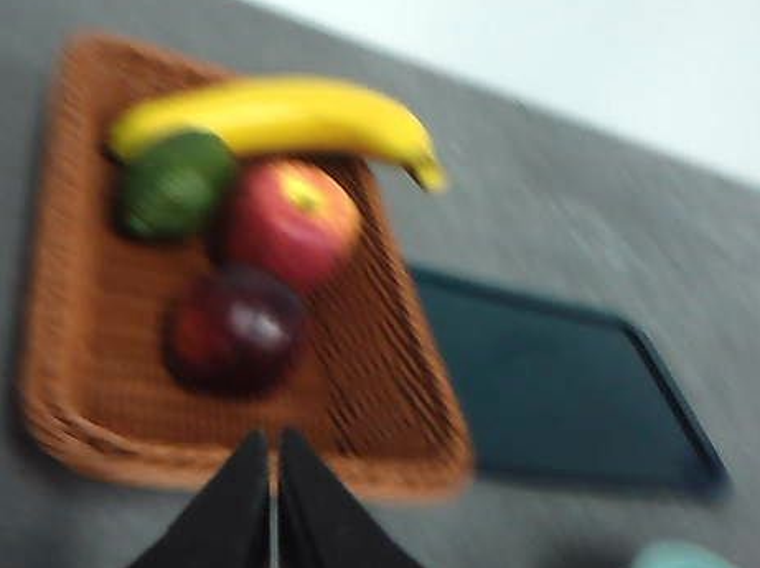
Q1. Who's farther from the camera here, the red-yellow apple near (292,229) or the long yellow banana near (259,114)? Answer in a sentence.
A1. Between the long yellow banana near (259,114) and the red-yellow apple near (292,229), the one that lies farther from the camera is the long yellow banana.

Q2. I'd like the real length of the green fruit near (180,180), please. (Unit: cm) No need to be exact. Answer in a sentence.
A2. In the real world, the longest dimension of the green fruit near (180,180) is about 7 cm.

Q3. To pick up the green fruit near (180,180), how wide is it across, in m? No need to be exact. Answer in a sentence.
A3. The true width of the green fruit near (180,180) is 0.05 m.

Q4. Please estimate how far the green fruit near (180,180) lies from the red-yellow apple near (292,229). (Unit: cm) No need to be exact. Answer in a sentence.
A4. The straight-line distance between the green fruit near (180,180) and the red-yellow apple near (292,229) is 6 cm.

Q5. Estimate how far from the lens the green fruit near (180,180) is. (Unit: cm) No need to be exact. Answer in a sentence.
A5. Relative to the camera, the green fruit near (180,180) sits at a depth of 38 cm.

